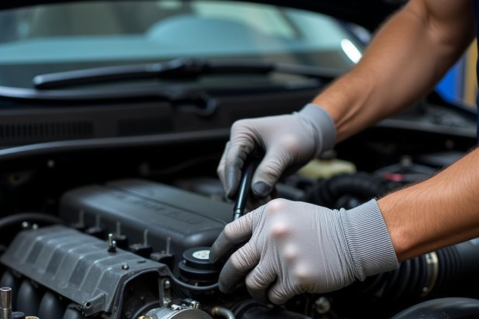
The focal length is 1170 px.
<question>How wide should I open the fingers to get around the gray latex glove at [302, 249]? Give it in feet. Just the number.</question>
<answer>0.3</answer>
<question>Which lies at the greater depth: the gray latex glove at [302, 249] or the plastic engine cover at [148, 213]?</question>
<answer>plastic engine cover</answer>
